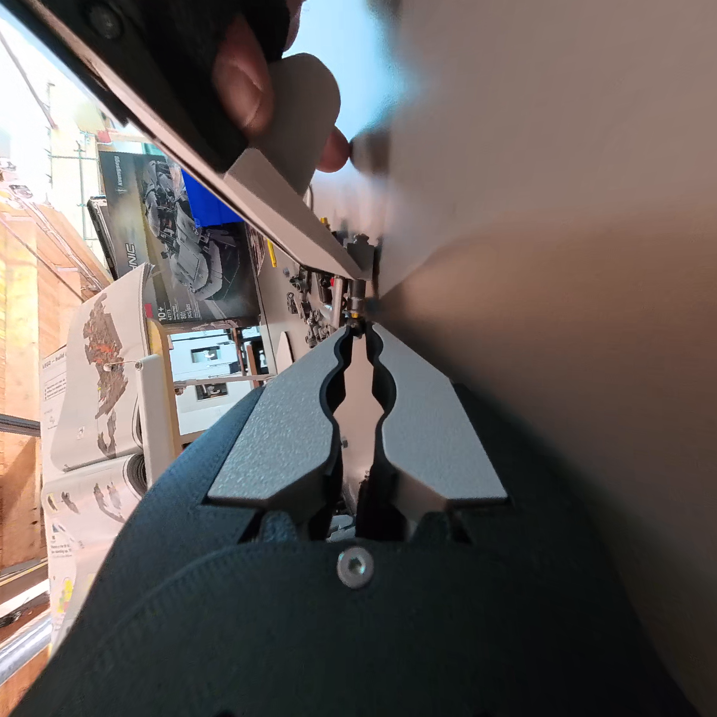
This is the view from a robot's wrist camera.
> Depth-wise, how much farther is the surface at [8, 233] than the surface at [408, 602]?
A. 8683 millimeters
B. 18485 millimeters
C. 4079 millimeters
C.
> How far away from the viewer does the surface at [545, 707] sit?
A. 14 millimeters
B. 37 millimeters
C. 60 millimeters
D. 22 millimeters
B.
> Which is closer to the camera if you compare the surface at [79, 640] and the surface at [96, 522]?
A. the surface at [79, 640]
B. the surface at [96, 522]
A.
> Find the distance between the surface at [450, 397] and the camera.
A. 392 millimeters
B. 188 millimeters
C. 90 millimeters
D. 43 millimeters
C.
> Camera distance of the surface at [551, 352]?
A. 44 millimeters
B. 73 millimeters
B.
> From the surface at [8, 233], how far is the surface at [408, 602]?
A. 12414 millimeters
B. 6541 millimeters
B.
> Please determine how far apart the surface at [79, 640] and the surface at [551, 352] are.
A. 151 millimeters
B. 103 millimeters
B.
